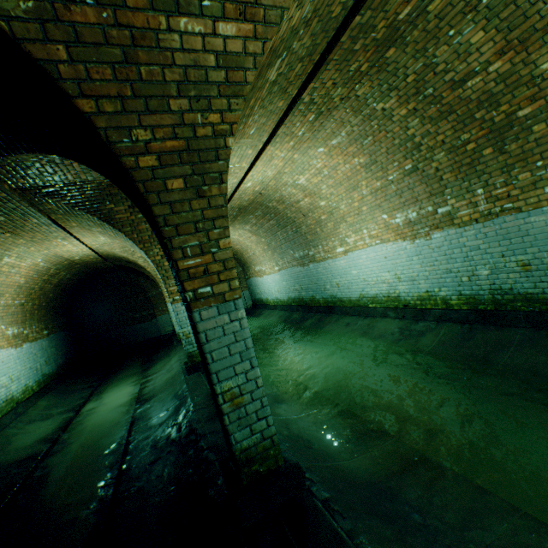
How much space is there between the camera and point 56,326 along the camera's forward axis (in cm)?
1182

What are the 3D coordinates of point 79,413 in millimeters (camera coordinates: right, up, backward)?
(-5579, -3985, -7848)

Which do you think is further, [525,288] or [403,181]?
[403,181]

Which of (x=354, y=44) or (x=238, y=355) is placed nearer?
(x=238, y=355)

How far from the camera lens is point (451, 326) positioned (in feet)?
17.7

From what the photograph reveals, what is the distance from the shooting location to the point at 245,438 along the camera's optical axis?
2410 millimetres

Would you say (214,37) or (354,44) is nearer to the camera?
(214,37)

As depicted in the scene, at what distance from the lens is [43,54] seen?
64.6 inches

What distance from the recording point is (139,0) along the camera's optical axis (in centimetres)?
169

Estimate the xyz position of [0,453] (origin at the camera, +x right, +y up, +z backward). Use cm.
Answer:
(-574, -377, -575)

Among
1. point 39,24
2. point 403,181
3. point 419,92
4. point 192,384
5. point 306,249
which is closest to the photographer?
point 39,24

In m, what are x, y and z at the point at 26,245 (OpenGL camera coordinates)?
(-6.41, 0.74, -7.11)

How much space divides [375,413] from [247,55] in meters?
4.56

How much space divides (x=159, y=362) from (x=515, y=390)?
34.8 feet

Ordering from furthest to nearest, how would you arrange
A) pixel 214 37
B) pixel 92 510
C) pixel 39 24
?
pixel 92 510, pixel 214 37, pixel 39 24

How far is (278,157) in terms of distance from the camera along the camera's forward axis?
587 cm

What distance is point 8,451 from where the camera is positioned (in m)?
5.84

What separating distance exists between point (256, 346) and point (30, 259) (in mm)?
7370

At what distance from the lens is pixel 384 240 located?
22.0ft

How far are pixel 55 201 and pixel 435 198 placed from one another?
23.4 ft

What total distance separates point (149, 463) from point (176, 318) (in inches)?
133

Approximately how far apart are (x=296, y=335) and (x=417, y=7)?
8117mm

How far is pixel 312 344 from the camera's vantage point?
819 centimetres
